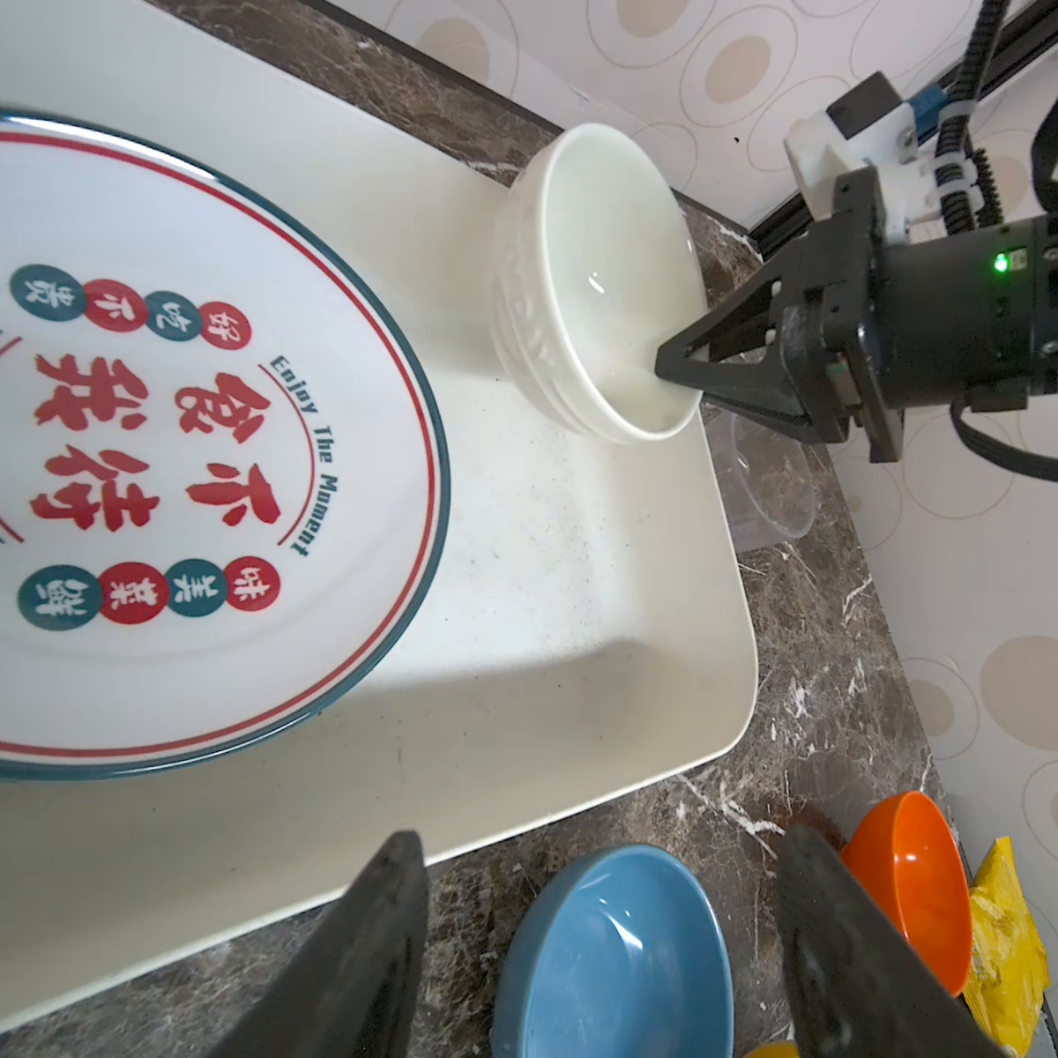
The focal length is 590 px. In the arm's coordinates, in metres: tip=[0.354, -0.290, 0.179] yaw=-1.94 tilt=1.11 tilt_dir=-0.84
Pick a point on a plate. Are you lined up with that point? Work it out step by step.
Plate: pixel (105, 465)
Going straight down, the gripper lands at: (271, 860)
Offset right in the picture ≈ -0.079 m
Offset up in the picture ≈ 0.107 m
Picture right, in the arm's axes = (cos(yaw), sin(yaw)) = (cos(-1.94), sin(-1.94)) = (-0.361, -0.933)
Picture up, in the arm's axes = (-sin(yaw), cos(yaw)) = (0.933, -0.361)
Move = offset right × picture right + offset up × picture up = -0.079 × (-0.361, -0.933) + 0.107 × (0.933, -0.361) = (0.128, 0.035) m
Target = tip + move = (0.354, -0.290) + (0.128, 0.035) = (0.482, -0.255) m
Distance to move = √(0.128² + 0.035²) = 0.133 m
Lined up (within 0.02 m)? 0.133 ≥ 0.02, so no
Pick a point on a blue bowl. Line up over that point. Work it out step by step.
Blue bowl: pixel (616, 975)
Going straight down, the gripper lands at: (271, 860)
Offset right in the picture ≈ 0.156 m
Offset up in the picture ≈ -0.047 m
Picture right, in the arm's axes = (cos(yaw), sin(yaw)) = (cos(-1.94), sin(-1.94)) = (-0.361, -0.933)
Picture up, in the arm's axes = (-sin(yaw), cos(yaw)) = (0.933, -0.361)
Move = offset right × picture right + offset up × picture up = 0.156 × (-0.361, -0.933) + (-0.047) × (0.933, -0.361) = (-0.100, -0.129) m
Target = tip + move = (0.354, -0.290) + (-0.100, -0.129) = (0.254, -0.419) m
Distance to move = √((-0.100)² + (-0.129)²) = 0.163 m
Lined up before the move (within 0.02 m)? 0.163 ≥ 0.02, so no
